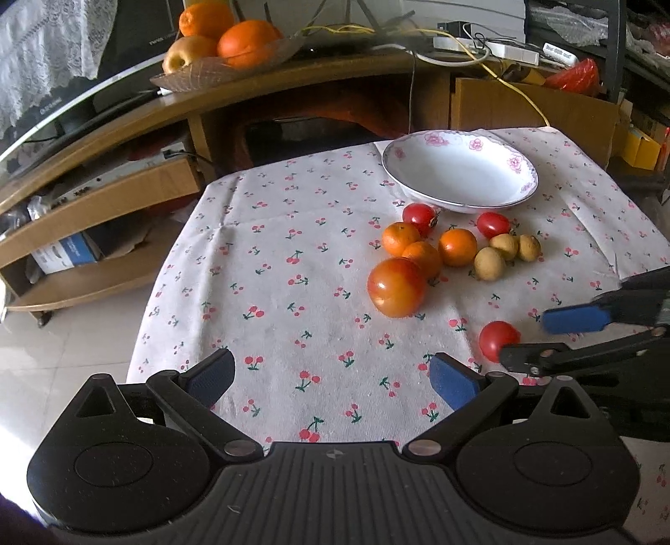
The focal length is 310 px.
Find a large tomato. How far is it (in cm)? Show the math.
Pixel: (397, 286)
Edge pixels: (379, 263), (415, 312)
Apparent span = √((415 − 379)² + (312 − 263)²) = 61 px
Actual span ≈ 4.3 cm
Distance = focal length × actual span / apparent span = 310 × 4.3 / 61 = 21.9 cm
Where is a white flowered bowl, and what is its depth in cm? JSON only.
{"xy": [461, 176], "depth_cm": 34.3}
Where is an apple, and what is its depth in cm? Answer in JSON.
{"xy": [188, 53], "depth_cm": 30.5}
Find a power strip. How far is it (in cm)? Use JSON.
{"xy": [514, 54], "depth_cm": 45.3}
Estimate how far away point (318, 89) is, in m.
0.503
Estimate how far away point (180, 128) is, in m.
0.431
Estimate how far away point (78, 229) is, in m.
0.415
